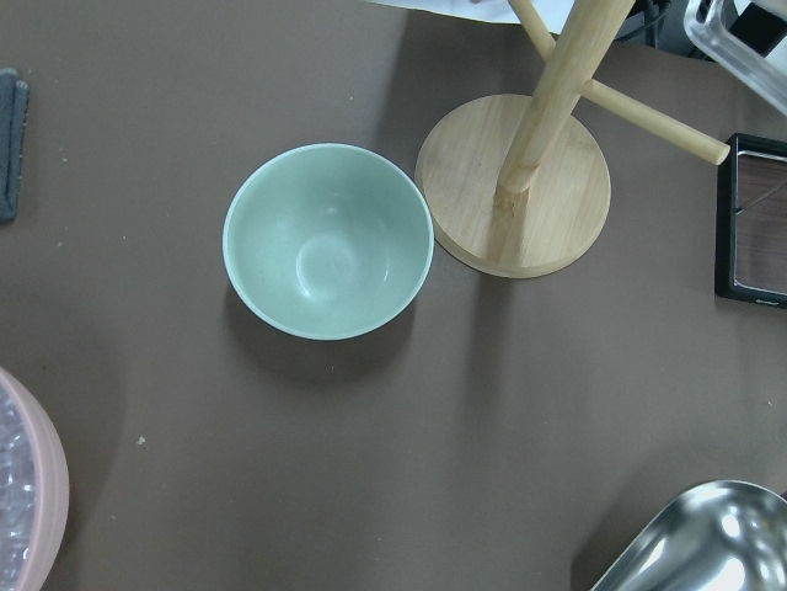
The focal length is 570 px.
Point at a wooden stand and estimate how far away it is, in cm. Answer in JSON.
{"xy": [512, 175], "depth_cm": 40.5}
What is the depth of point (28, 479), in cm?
30.6
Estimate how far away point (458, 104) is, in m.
0.46
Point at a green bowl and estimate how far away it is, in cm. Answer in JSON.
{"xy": [328, 234], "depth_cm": 41.4}
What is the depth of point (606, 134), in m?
0.46
